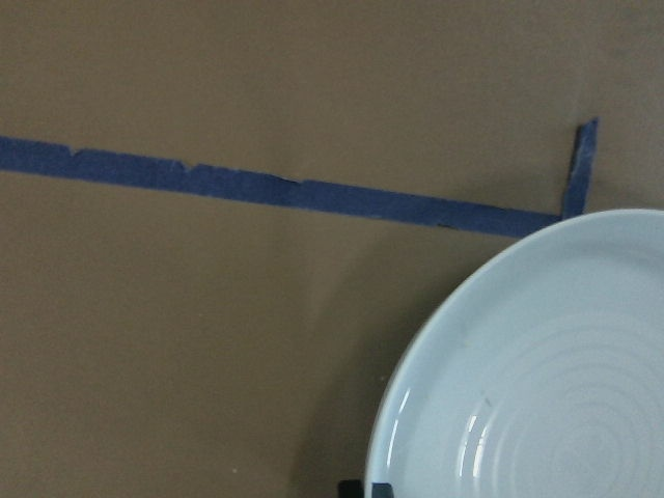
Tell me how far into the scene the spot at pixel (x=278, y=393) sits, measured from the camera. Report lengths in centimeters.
16.0
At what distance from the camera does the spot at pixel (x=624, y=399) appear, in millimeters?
172
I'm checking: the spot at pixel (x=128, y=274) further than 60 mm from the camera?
Yes.
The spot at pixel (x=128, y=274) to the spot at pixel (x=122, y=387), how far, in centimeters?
3.6
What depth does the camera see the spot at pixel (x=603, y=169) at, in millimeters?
177
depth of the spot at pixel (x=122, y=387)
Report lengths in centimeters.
15.1
